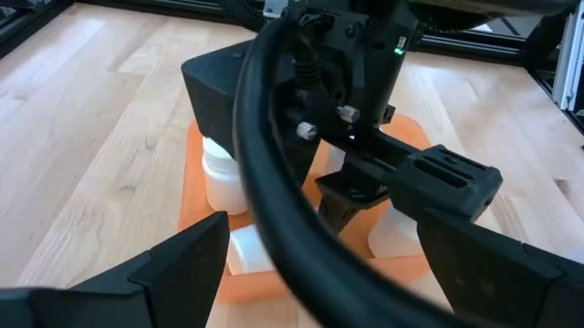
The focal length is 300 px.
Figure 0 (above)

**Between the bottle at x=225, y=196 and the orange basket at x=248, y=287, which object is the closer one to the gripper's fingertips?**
the orange basket

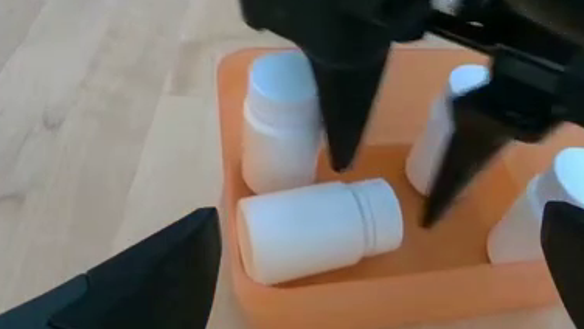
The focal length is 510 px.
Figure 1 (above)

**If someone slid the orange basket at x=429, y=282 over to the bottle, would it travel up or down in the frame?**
up

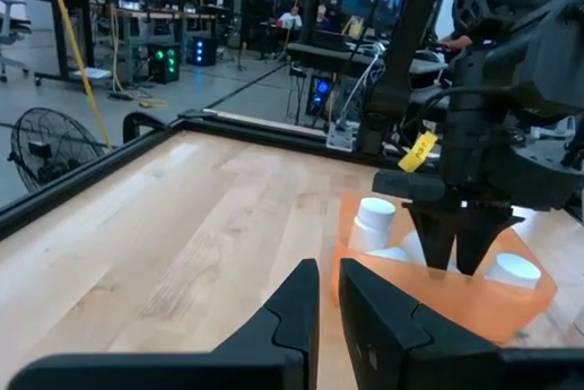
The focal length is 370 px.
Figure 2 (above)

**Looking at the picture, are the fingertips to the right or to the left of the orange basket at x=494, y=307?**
left

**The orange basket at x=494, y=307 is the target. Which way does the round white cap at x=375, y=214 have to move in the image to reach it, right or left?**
right

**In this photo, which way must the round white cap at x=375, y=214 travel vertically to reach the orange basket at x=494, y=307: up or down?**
down

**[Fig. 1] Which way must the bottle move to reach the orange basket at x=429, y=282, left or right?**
right

